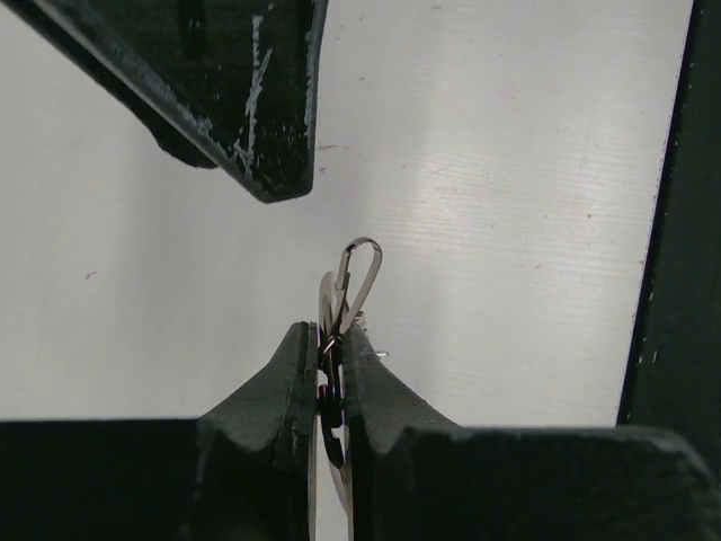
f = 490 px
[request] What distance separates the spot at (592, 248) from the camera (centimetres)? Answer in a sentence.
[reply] Relative to the camera, the spot at (592, 248) sits at a depth of 34.5 centimetres.
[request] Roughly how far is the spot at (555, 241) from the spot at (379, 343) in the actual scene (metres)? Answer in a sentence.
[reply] The 3D distance between the spot at (555, 241) and the spot at (379, 343) comes to 0.144 metres.
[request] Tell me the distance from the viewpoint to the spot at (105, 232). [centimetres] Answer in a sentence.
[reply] Seen from the camera, the spot at (105, 232) lies at a depth of 38.4 centimetres.
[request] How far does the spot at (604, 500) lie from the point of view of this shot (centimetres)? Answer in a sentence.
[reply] Seen from the camera, the spot at (604, 500) lies at a depth of 3.1 centimetres.
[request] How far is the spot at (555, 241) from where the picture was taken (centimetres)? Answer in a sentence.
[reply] From where the picture was taken, the spot at (555, 241) is about 34.7 centimetres away.
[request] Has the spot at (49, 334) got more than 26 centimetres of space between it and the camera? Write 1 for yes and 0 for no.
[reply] 1
